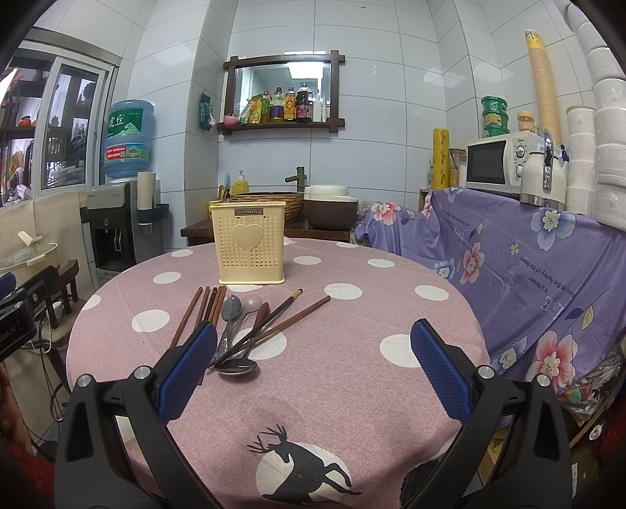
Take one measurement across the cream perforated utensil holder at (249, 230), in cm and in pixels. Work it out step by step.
True size ~ 13.0 cm
Edges: (215, 243), (283, 243)
Apparent size = 283 - 215 = 68 px
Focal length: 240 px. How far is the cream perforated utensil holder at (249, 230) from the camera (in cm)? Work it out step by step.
Distance from the camera = focal length * true size / apparent size = 240 * 13.0 / 68 = 45.9 cm
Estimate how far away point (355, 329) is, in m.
0.323
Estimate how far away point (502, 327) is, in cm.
50.3
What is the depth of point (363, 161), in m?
1.353
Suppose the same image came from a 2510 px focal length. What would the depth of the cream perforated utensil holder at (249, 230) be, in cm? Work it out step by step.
Distance from the camera = focal length * true size / apparent size = 2510 * 13.0 / 68 = 479.9 cm
